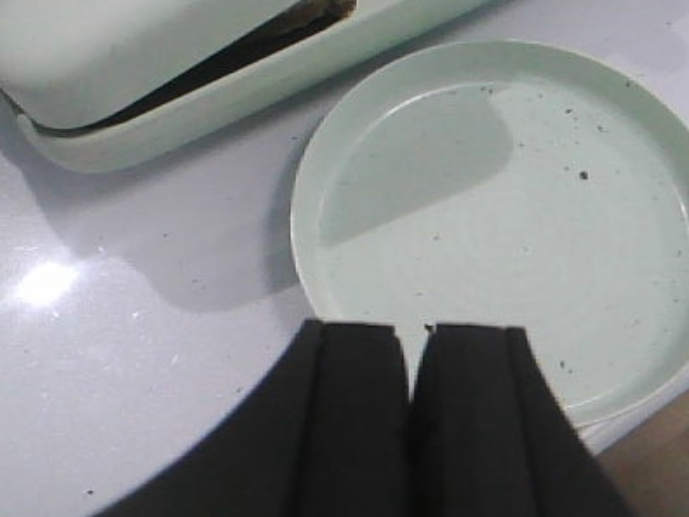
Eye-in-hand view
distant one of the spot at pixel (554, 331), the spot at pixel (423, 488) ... the spot at pixel (554, 331)
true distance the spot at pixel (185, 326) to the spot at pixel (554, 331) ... 15.1 centimetres
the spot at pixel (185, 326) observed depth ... 36.0 centimetres
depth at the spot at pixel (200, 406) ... 34.5 centimetres
